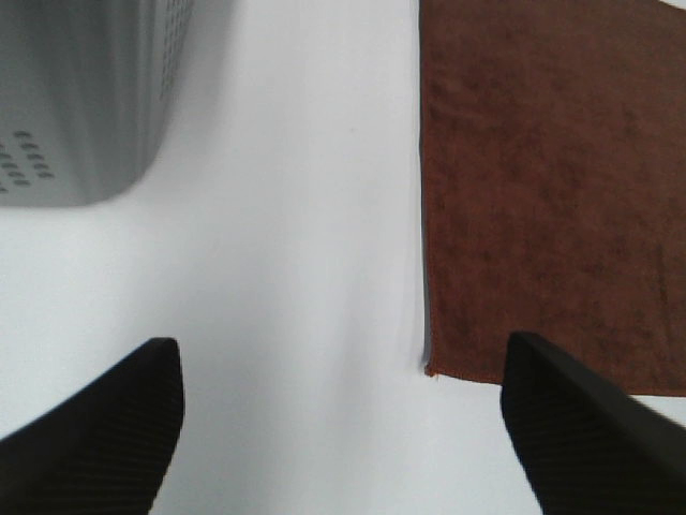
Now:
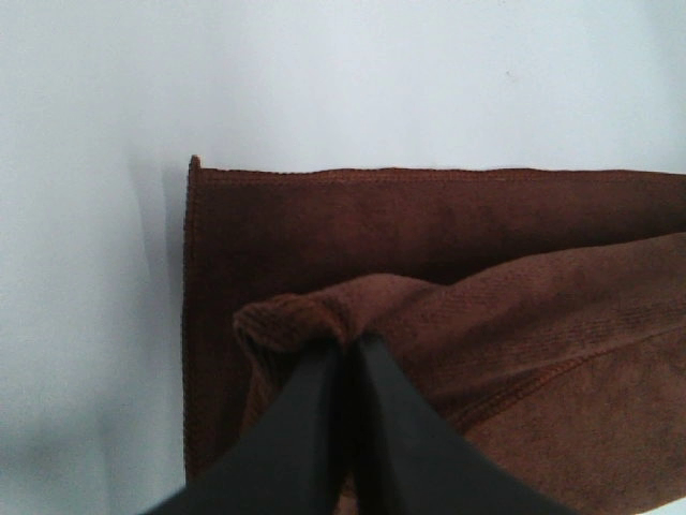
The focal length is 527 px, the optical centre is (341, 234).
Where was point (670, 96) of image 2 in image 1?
out of view
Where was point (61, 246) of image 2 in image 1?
[395, 67]
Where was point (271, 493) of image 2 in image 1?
on the gripper
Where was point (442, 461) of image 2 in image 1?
on the gripper
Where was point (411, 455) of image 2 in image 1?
on the gripper
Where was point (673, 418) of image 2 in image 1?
out of view
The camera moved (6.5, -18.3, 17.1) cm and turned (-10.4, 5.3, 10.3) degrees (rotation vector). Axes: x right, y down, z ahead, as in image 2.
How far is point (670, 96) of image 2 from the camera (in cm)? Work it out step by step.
Same point in image 1: out of view, so can't triangulate
Estimated depth ≈ 28.0 cm
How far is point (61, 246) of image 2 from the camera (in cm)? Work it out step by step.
Same point in image 1: (395, 67)
Lens distortion: small
Without the rotation = (395, 67) rotated by (10.4, -5.3, -10.3) degrees = (306, -48)
Disparity in y = -48 - 246 = -294 px
Pixels from centre = -48 - 234 = -282 px
Depth = (focal length × move down - pixels from centre × move ahead) / disparity = (527 × (-18.3) - (-282) × 17.1) / (-294) = (-9644.1 - (-4822.2)) / (-294) = -4821.9 / (-294) = 16.4 cm
